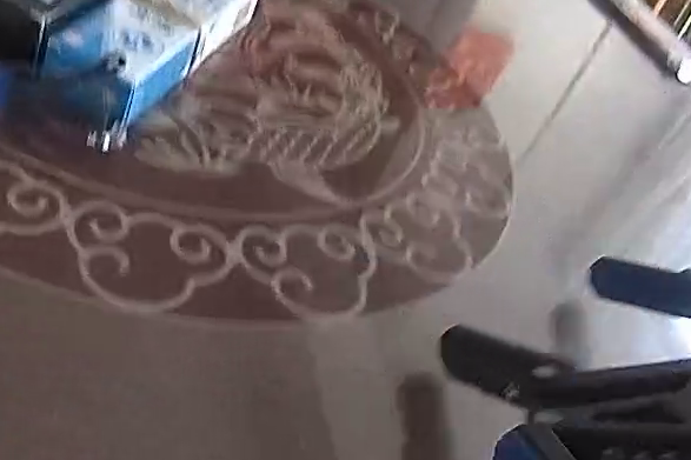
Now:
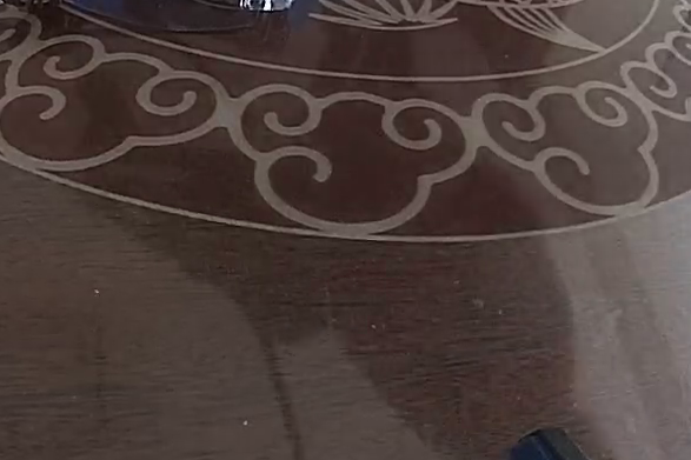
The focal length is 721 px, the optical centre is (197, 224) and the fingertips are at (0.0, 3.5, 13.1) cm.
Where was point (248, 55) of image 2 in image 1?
[87, 178]
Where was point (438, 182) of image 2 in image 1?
[200, 284]
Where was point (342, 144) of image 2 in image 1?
[139, 249]
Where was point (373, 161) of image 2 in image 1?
[159, 264]
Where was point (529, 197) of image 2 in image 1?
[263, 300]
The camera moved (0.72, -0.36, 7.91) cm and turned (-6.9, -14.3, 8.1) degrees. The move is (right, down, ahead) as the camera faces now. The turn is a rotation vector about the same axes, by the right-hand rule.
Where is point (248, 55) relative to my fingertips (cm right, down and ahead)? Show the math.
In image 1: (87, 178)
Lens distortion: too large to triangulate
Depth by eye ≈ 18.0 cm
Right of the camera = (x - centre x) · depth / focal length = (248 - 197) · 18.0 / 721 = 1.3 cm
Down from the camera = (y - centre y) · depth / focal length = (55 - 224) · 18.0 / 721 = -4.2 cm
From the fingertips = (right, down, depth) - fingertips = (1.3, -4.2, 18.0) - (0.0, 3.5, 13.1) = (1.3, -7.7, 4.9) cm
Is that point where the fingertips would close? no
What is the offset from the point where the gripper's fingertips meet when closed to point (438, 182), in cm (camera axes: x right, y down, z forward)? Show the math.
In image 1: (200, 284)
Lens distortion: too large to triangulate
Depth by eye ≈ 15.4 cm
Right of the camera ≈ 5.4 cm
Down from the camera ≈ -0.9 cm
From the fingertips = (right, down, depth) - fingertips = (5.4, -0.9, 15.4) - (0.0, 3.5, 13.1) = (5.4, -4.4, 2.3) cm
Is that point where the fingertips would close? no
